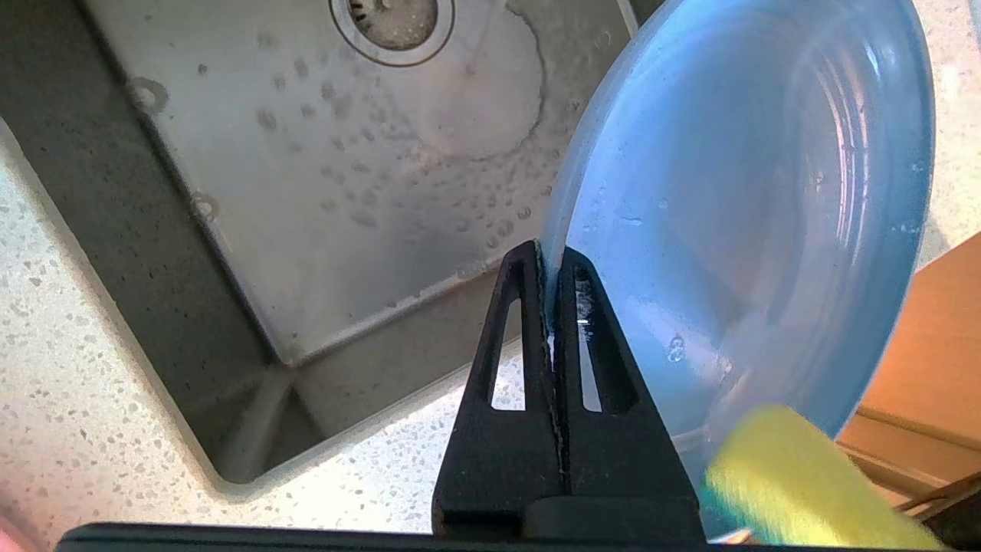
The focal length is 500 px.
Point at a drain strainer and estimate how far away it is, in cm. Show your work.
Pixel: (396, 29)
Opposite edges: (341, 33), (449, 33)
Size in the image = 449 - 341 = 108 px
Physical size ≈ 10.3 cm
Depth = focal length × physical size / size in the image = 500 × 10.3 / 108 = 47.7 cm
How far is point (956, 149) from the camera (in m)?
0.382
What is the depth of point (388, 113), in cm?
47.3
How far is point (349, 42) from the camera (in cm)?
46.0
